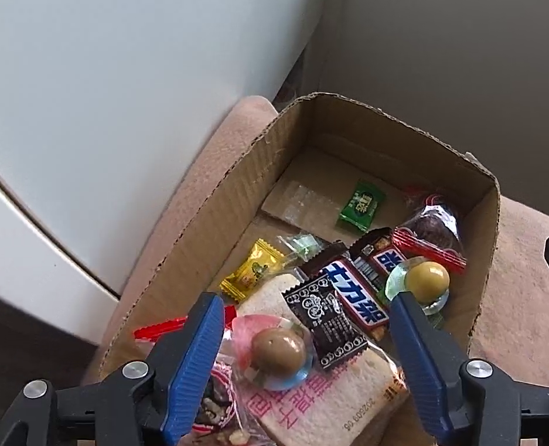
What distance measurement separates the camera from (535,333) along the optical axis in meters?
0.234

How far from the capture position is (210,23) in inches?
9.78

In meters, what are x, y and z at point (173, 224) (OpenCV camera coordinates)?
(-0.080, 0.001, 0.279)

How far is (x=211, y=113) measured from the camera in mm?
325

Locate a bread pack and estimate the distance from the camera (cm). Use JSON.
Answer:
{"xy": [331, 414], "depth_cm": 17.3}

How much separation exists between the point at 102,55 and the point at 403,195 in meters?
0.246

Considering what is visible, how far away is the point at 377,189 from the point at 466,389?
0.231 metres

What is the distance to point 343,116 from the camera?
268mm

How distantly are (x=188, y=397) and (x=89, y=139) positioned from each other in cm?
15.0

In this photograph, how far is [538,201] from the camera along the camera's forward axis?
0.792m

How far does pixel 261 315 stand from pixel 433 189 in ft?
0.575

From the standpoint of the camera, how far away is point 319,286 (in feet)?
0.656

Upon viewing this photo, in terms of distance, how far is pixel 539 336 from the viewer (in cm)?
23.3

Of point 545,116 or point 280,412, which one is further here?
point 545,116

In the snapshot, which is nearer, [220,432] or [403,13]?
[220,432]

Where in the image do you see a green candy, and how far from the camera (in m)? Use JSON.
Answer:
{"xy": [361, 206], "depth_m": 0.273}

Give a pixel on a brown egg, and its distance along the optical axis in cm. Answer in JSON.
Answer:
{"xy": [278, 350], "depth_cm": 17.8}

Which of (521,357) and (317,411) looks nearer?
(317,411)

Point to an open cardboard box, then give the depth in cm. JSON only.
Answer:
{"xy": [484, 238], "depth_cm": 21.9}

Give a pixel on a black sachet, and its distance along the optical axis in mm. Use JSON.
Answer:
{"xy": [326, 332], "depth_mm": 186}

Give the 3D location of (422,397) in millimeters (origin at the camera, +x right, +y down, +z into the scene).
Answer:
(36, 45, 78)

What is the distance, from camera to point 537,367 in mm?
220

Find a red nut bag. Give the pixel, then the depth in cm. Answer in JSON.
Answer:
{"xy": [220, 432], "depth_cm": 15.1}
